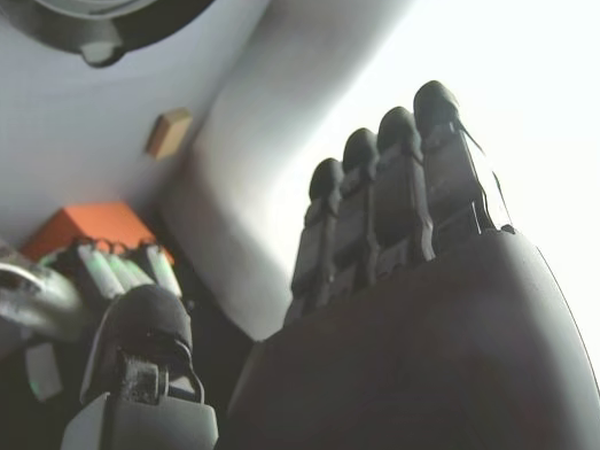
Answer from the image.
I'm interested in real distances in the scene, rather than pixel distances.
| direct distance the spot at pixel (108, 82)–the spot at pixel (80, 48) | 8.9 cm |
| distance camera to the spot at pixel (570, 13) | 29.7 cm |
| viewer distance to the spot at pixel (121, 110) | 36.4 cm |
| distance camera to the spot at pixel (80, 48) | 23.5 cm |
